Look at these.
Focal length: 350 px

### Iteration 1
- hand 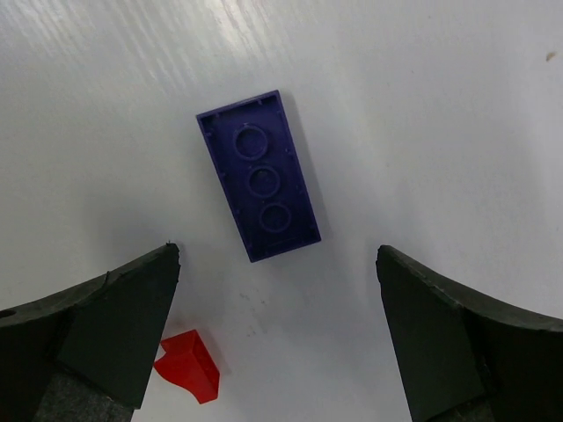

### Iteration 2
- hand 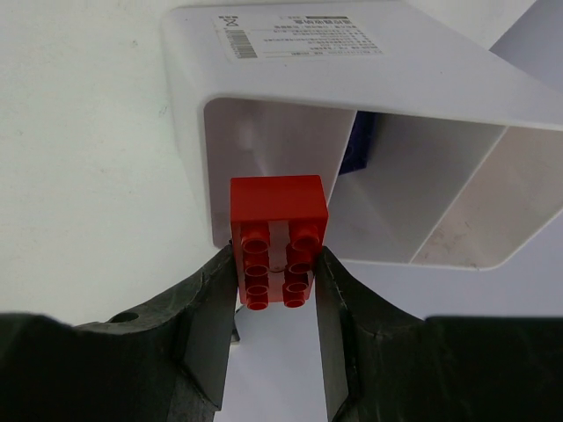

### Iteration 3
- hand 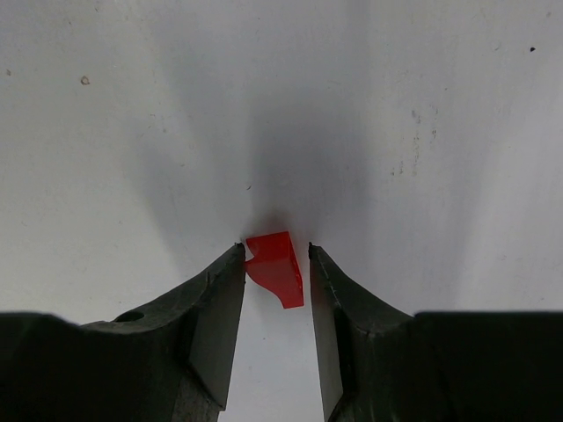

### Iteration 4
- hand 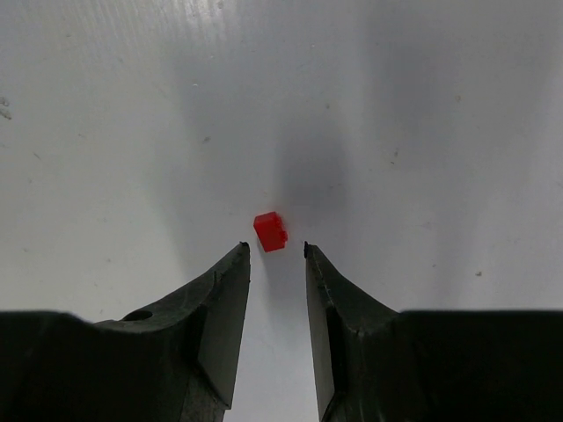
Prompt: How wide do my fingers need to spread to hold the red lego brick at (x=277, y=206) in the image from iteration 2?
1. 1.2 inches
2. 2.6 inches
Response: 1.

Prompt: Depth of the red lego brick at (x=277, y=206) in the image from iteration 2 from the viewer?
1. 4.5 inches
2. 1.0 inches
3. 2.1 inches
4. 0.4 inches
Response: 1.

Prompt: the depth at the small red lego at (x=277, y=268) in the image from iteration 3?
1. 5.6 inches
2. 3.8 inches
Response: 1.

